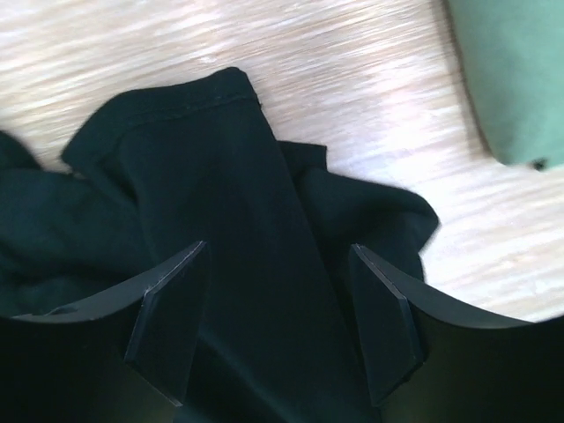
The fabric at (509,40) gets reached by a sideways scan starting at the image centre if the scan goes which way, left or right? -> right
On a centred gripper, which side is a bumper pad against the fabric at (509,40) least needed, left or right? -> left
